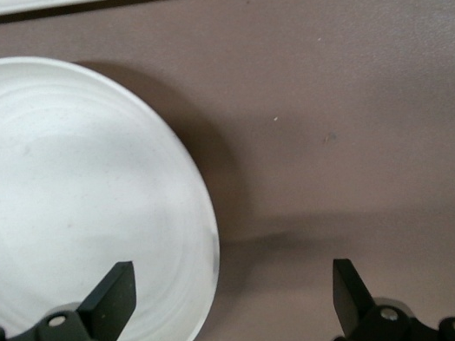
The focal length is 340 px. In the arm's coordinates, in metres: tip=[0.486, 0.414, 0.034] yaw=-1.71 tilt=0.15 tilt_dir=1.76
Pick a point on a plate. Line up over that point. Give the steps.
Plate: pixel (89, 185)
Spot straight below the gripper: (247, 232)
Gap right in the picture ≈ -0.094 m
Gap up in the picture ≈ 0.028 m
Picture right, in the arm's axes = (cos(yaw), sin(yaw)) = (cos(-1.71), sin(-1.71)) = (-0.139, -0.990)
Picture up, in the arm's axes = (-sin(yaw), cos(yaw)) = (0.990, -0.139)
Move = gap right × picture right + gap up × picture up = -0.094 × (-0.139, -0.990) + 0.028 × (0.990, -0.139) = (0.041, 0.089) m
Goal = tip + move = (0.486, 0.414) + (0.041, 0.089) = (0.527, 0.503) m
Distance to move = √(0.041² + 0.089²) = 0.098 m
Lined up before moving (within 0.02 m)? 0.098 ≥ 0.02, so no
